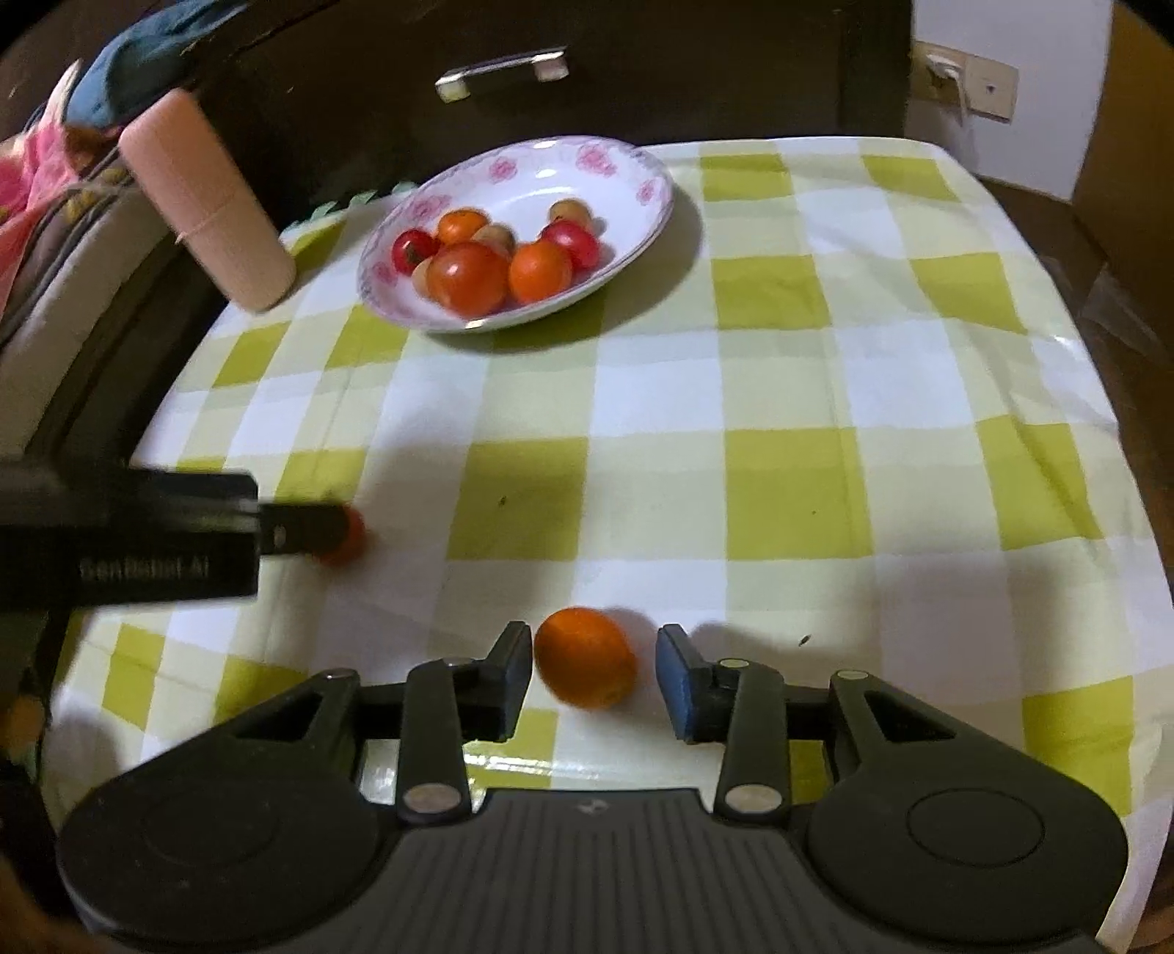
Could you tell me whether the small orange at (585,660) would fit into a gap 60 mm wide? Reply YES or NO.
YES.

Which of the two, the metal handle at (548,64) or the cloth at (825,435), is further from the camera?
The metal handle.

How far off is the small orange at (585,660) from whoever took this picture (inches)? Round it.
5 in.

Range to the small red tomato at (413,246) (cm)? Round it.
27 cm.

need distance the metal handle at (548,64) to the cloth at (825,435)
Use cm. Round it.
29 cm.

